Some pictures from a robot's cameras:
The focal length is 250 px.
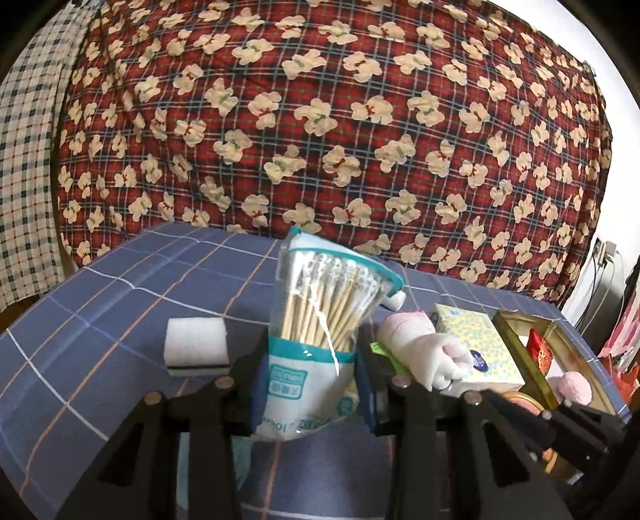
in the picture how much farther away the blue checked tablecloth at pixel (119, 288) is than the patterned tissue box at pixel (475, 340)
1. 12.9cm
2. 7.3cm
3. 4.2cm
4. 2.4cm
3. 4.2cm
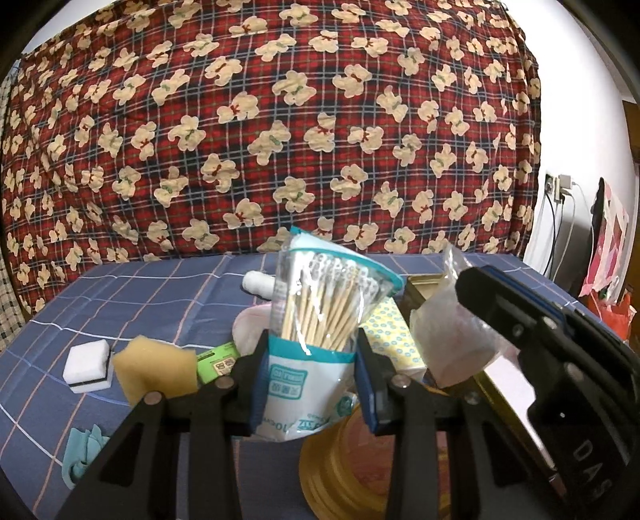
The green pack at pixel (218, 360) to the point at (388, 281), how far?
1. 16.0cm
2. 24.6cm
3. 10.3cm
1. 16.0cm
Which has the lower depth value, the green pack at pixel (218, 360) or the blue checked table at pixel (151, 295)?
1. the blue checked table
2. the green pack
2. the green pack
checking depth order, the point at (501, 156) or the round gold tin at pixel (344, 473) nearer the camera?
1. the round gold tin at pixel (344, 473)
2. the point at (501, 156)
1. the round gold tin at pixel (344, 473)
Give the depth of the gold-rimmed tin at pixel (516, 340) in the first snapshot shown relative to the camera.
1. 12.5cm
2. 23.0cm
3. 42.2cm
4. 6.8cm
2. 23.0cm
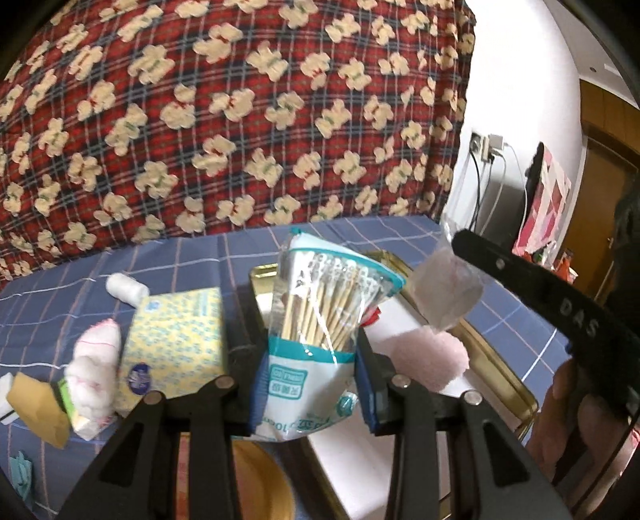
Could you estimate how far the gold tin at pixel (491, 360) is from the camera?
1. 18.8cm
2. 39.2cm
1. 18.8cm
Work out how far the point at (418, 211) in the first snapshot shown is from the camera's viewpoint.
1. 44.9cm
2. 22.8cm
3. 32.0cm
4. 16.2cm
1. 44.9cm
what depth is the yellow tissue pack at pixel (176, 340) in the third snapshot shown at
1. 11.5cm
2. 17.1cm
2. 17.1cm
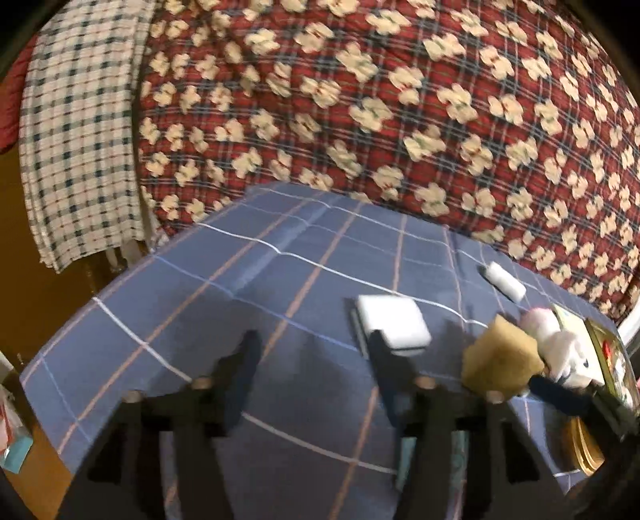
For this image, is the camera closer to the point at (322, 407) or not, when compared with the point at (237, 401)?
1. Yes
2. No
2. No
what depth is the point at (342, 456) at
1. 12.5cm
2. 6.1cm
1. 12.5cm
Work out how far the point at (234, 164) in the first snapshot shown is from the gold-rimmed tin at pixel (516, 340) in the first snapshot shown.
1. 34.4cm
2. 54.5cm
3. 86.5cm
2. 54.5cm
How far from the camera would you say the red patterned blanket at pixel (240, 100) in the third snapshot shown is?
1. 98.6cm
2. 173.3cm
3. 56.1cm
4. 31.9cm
4. 31.9cm
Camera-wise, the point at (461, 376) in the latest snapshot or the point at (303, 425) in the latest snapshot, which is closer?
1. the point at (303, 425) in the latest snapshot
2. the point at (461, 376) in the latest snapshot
1. the point at (303, 425) in the latest snapshot
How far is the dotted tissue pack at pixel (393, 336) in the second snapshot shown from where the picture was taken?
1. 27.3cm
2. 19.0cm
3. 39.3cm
2. 19.0cm
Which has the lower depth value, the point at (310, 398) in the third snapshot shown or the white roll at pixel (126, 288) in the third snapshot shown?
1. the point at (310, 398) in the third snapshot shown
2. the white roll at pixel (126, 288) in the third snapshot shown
1. the point at (310, 398) in the third snapshot shown
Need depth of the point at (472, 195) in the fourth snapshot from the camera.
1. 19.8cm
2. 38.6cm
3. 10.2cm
2. 38.6cm
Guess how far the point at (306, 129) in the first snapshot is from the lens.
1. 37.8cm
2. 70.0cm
1. 37.8cm
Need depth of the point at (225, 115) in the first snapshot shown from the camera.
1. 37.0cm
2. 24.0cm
1. 37.0cm
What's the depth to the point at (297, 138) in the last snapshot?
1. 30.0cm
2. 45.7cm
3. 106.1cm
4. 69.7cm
2. 45.7cm
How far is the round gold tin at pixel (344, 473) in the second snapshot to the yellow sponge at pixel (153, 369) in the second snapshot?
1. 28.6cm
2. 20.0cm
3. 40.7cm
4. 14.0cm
4. 14.0cm
